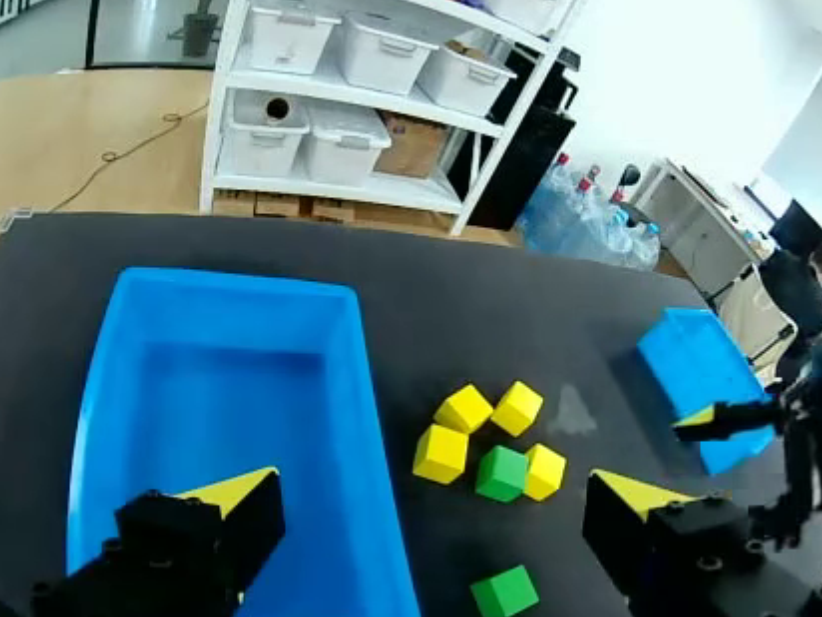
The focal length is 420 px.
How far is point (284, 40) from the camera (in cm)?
107.4
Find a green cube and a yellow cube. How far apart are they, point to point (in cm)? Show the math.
Green cube: at (503, 594), depth: about 22.7 cm
Yellow cube: at (441, 448), depth: about 29.0 cm
Gap in the image plane: about 9.4 cm
Depth gap = 29.0 - 22.7 = 6.3 cm
Straight-line distance = sqrt(gap in the image plane^2 + depth gap^2) = sqrt(9.4^2 + 6.3^2) = 11.3 cm
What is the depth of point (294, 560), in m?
0.222
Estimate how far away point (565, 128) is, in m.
1.732
